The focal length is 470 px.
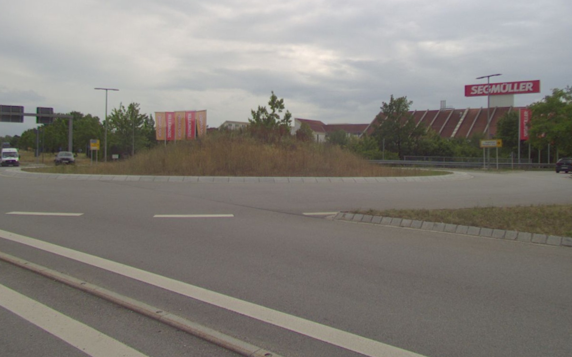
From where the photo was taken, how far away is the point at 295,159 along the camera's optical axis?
22514 millimetres

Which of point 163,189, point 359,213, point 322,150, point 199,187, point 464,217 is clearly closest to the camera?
point 464,217

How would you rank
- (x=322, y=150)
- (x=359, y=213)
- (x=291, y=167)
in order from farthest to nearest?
(x=322, y=150) → (x=291, y=167) → (x=359, y=213)

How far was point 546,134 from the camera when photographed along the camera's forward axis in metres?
59.0

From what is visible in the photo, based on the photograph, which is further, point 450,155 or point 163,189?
point 450,155

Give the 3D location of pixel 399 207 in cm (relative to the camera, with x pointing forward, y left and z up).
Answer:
(1104, -257, -64)

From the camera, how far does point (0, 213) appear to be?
951 cm

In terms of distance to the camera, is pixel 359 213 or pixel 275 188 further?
pixel 275 188

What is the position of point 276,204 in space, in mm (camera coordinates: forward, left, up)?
(11348, 223, -599)

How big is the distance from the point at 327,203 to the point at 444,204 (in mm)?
2879

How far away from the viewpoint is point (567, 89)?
2673 inches

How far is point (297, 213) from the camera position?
33.2 feet

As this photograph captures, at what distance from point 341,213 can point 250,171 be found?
1116 centimetres

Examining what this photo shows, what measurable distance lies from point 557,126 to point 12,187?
203 feet

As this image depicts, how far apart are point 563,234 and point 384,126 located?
5531cm

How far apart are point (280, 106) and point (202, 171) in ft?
137

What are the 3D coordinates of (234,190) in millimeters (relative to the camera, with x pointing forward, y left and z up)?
(14165, 1535, -344)

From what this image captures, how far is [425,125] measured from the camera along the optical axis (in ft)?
205

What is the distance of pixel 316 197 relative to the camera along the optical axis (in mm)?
12981

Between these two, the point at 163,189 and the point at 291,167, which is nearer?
the point at 163,189

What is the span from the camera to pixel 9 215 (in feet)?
30.7

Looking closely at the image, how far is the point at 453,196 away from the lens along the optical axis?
1439cm

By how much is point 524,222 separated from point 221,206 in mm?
6177
